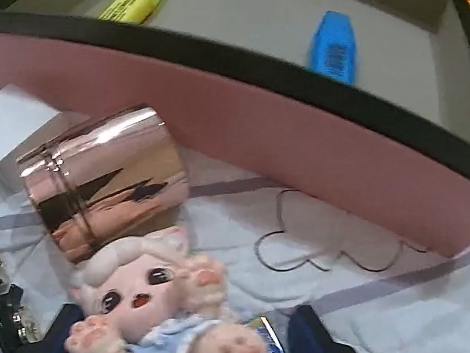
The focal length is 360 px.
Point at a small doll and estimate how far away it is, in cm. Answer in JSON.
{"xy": [158, 329], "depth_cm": 9.1}
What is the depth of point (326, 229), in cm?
14.0
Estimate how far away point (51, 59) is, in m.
0.15
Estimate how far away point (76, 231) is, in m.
0.12
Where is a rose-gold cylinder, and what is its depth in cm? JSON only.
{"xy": [104, 178], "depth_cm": 11.7}
